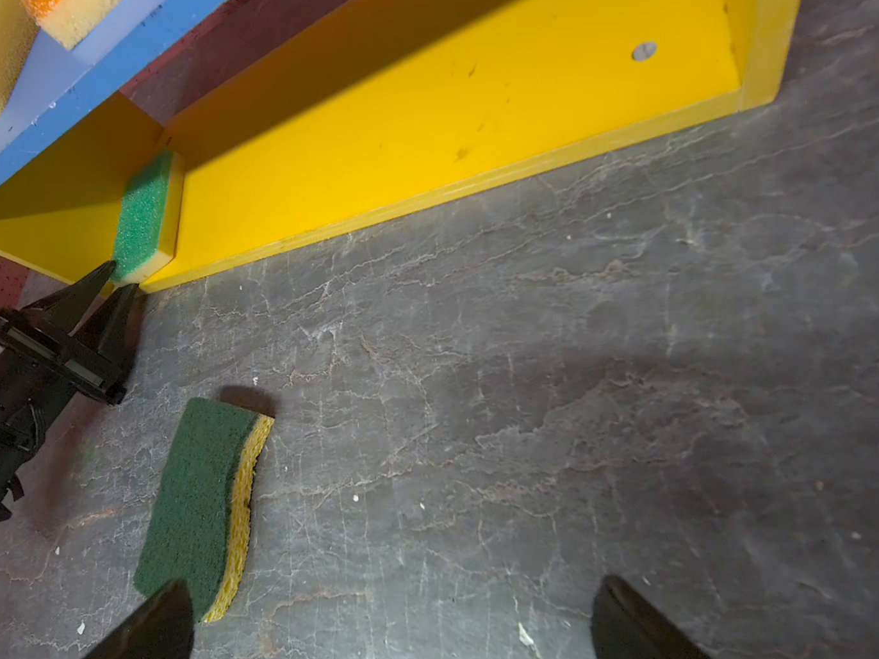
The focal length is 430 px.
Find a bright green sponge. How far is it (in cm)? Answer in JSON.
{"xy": [147, 228], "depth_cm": 37.8}
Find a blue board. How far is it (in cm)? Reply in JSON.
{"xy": [66, 81], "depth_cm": 20.4}
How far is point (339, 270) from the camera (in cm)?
27.9
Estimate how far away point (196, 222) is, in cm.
37.2
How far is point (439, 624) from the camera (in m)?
0.18
